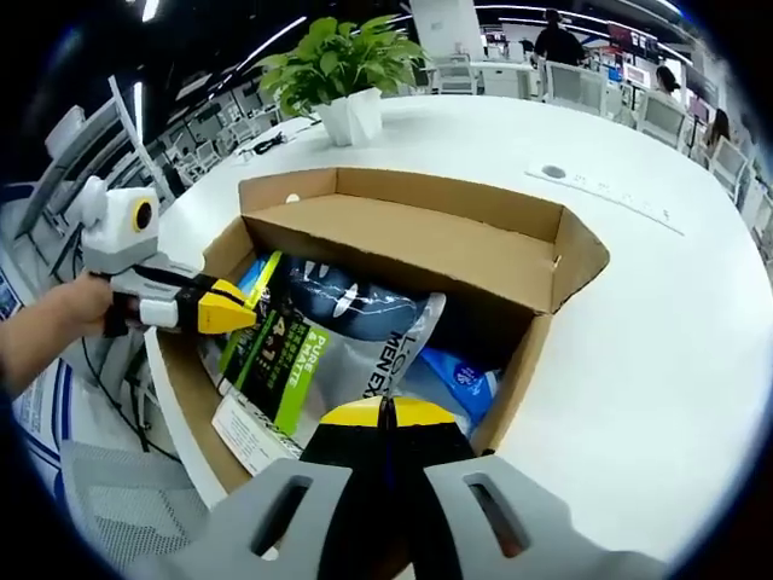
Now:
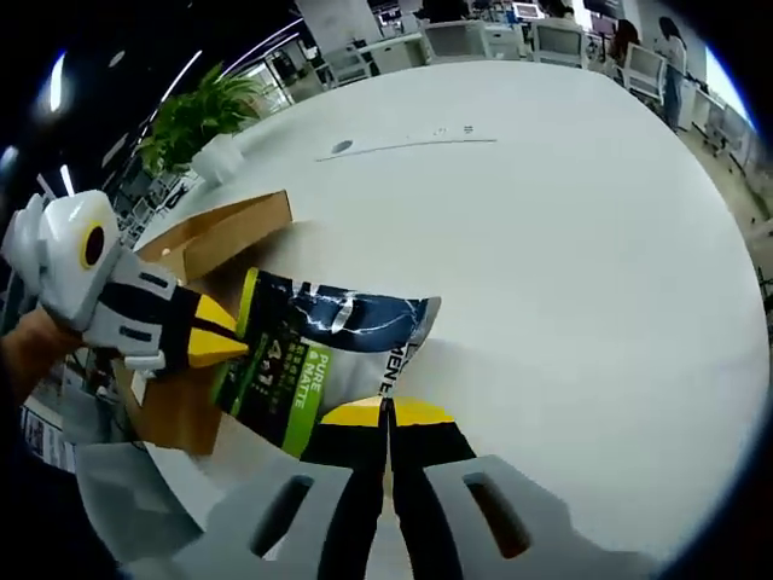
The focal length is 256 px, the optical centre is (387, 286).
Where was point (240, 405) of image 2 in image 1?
moved
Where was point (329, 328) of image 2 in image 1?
moved
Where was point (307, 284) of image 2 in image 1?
moved
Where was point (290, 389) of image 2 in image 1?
moved
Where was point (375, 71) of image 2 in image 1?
[480, 90]
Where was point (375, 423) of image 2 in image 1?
on the gripper
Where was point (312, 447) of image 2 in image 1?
on the gripper
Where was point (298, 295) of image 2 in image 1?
moved
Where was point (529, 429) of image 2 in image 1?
out of view
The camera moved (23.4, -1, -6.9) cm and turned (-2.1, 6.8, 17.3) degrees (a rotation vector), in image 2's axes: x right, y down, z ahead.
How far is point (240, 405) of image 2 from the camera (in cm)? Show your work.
In image 1: it moved, so can't triangulate
Depth by eye ≈ 15.3 cm
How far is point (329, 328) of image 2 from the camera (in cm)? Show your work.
In image 1: it moved, so can't triangulate
Depth by eye ≈ 16.2 cm
